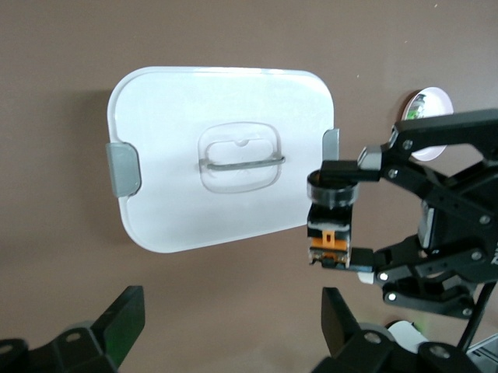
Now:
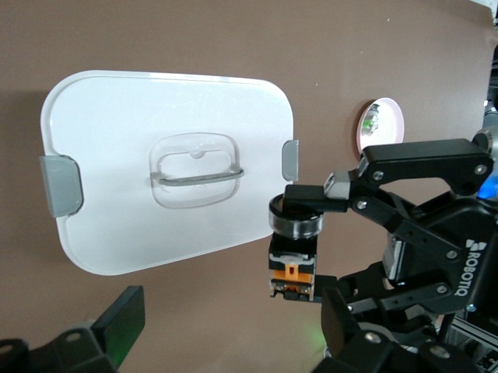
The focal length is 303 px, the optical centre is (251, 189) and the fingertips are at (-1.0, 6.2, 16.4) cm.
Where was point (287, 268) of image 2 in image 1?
[324, 236]
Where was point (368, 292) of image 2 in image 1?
[402, 260]
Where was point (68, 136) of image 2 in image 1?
[129, 125]
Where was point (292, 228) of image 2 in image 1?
[328, 196]
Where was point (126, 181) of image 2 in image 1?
[177, 166]
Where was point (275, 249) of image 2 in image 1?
[312, 217]
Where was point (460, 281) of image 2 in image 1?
[495, 248]
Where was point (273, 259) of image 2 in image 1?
[311, 226]
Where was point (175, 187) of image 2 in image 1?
[221, 172]
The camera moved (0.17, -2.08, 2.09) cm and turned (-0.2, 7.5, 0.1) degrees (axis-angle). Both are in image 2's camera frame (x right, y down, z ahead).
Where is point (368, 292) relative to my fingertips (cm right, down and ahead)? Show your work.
Match in image 1: (402, 260)
Lens distortion: small
With the camera's turn undone = (402, 260) rotated by (0.2, -7.5, -0.1) degrees = (355, 255)
Shift in y = 255 - 292 = -37 px
Pixels from centre = 255 - 189 = 66 px
Depth = (focal length · move down - pixels from centre · move ahead) / shift = (303 · (-2.08) - 66 · 2.09) / (-37) = (-630.24 - 137.94) / (-37) = -768.18 / (-37) = 20.8 cm
Right of the camera = (x - centre x) · depth / focal length = (368 - 251) · 20.8 / 303 = 8.0 cm
Down from the camera = (y - centre y) · depth / focal length = (292 - 189) · 20.8 / 303 = 7.1 cm
Offset = (right, down, depth) - fingertips = (8.0, 7.1, 20.8) - (-1.0, 6.2, 16.4) = (9.0, 0.9, 4.4) cm
Would the fingertips close on that exact spot? no
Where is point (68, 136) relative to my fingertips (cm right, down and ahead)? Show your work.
Match in image 1: (129, 125)
Lens distortion: small
With the camera's turn undone = (129, 125) rotated by (0.2, -7.5, -0.1) degrees = (80, 120)
Shift in y = 120 - 136 = -16 px
Pixels from centre = 120 - 189 = -69 px
Depth = (focal length · move down - pixels from centre · move ahead) / shift = (303 · (-2.08) - (-69) · 2.09) / (-16) = (-630.24 - (-144.21)) / (-16) = -486.03 / (-16) = 30.4 cm
Right of the camera ≈ -18.6 cm
Down from the camera ≈ -5.4 cm
Offset = (right, down, depth) - fingertips = (-18.6, -5.4, 30.4) - (-1.0, 6.2, 16.4) = (-17.6, -11.6, 14.0) cm
Would the fingertips close on that exact spot? no
